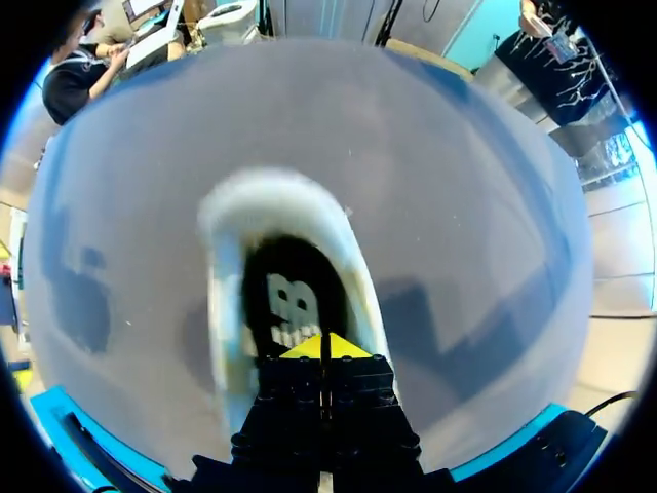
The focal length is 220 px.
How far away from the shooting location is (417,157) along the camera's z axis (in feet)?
0.631

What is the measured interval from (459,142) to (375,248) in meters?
0.178

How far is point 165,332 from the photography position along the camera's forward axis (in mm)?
152

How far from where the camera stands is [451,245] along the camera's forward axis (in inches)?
7.32

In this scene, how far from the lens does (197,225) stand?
16.5 centimetres

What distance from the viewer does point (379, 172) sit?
0.186 metres

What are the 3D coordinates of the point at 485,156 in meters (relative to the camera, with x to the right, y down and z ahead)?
(0.205, -0.122, 0.206)

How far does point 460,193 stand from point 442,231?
53 mm

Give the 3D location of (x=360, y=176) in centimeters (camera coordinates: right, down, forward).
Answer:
(3.0, -6.7, 18.4)

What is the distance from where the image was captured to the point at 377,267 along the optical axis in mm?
176

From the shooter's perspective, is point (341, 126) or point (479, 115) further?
point (479, 115)

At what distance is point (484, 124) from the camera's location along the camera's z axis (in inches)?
8.47

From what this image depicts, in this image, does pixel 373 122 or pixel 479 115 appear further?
pixel 479 115

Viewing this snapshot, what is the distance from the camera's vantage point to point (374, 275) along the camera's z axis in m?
0.175

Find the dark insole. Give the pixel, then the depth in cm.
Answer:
(282, 298), 11.8 cm

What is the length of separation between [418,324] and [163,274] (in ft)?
0.774

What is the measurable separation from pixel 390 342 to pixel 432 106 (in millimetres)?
276

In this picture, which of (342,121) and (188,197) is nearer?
(188,197)
